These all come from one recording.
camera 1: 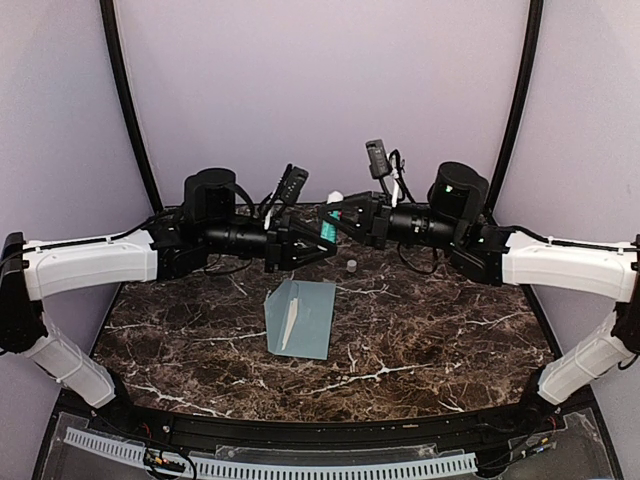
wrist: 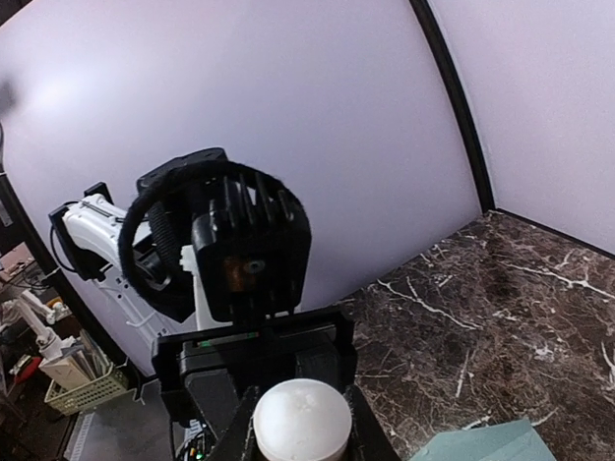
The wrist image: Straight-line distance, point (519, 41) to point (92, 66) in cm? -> approximately 81.0 centimeters
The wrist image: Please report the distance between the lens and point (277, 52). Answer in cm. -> approximately 60.3 centimeters
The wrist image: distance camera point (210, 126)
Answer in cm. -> approximately 61.5 centimeters
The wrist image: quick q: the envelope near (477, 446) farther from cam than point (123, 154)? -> nope
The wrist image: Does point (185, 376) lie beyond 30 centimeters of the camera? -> nope
